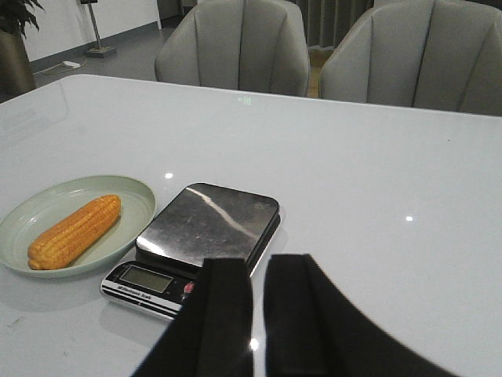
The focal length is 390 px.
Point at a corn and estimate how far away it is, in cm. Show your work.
Location: (63, 243)
Edge pixels: (29, 266), (120, 205)
Size in pixels = √((120 − 29)² + (266 − 205)²) = 110 px
True size ≈ 12.8 cm
Distance = focal length × true size ÷ size in pixels = 390 × 12.8 ÷ 110 = 45.4 cm
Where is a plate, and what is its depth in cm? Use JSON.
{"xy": [34, 216], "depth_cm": 53.6}
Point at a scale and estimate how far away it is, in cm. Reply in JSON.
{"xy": [209, 221], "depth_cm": 46.5}
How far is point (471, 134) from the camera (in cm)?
70.7
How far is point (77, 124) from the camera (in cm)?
82.5
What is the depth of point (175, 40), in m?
1.21
